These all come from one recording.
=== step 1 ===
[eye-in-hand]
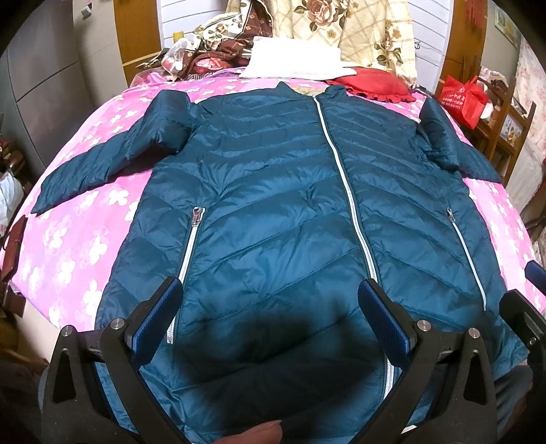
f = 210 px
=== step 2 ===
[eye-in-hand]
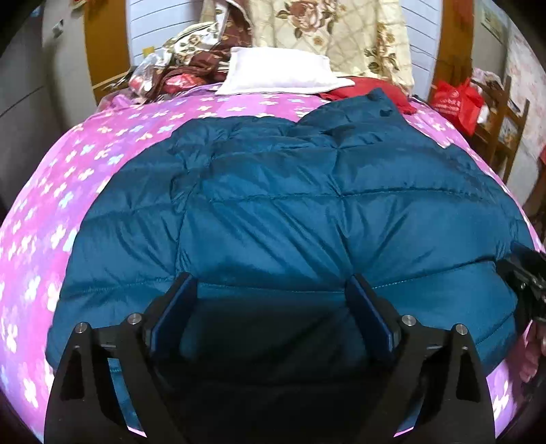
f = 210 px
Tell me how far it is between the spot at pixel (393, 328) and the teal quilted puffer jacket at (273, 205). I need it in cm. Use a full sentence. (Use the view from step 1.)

The segment joining the spot at pixel (393, 328) and the teal quilted puffer jacket at (273, 205) has a length of 17.8cm.

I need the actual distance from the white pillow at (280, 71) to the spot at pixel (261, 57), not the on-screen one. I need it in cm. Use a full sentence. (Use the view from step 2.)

The direct distance between the white pillow at (280, 71) and the spot at pixel (261, 57) works out to 13.1cm.

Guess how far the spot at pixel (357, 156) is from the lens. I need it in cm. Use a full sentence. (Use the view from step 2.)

The picture puts the spot at pixel (357, 156) at a depth of 14.2cm.

